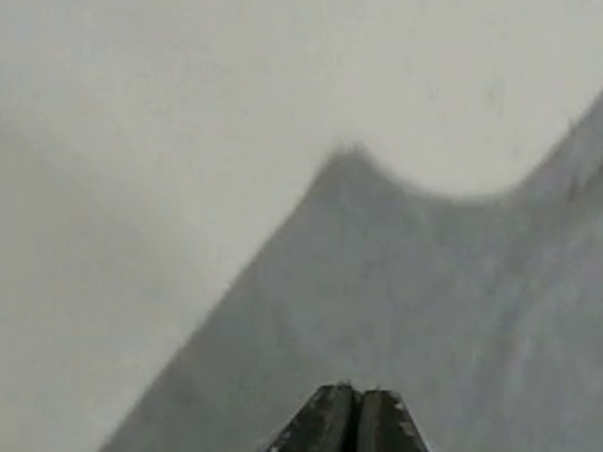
The distance between the lens and point [23, 380] is 11.5 inches.
Relative to the camera, point [451, 236] sits at a depth of 14.7 inches.
Seen from the camera, point [76, 359] lies at a depth of 11.8 inches.
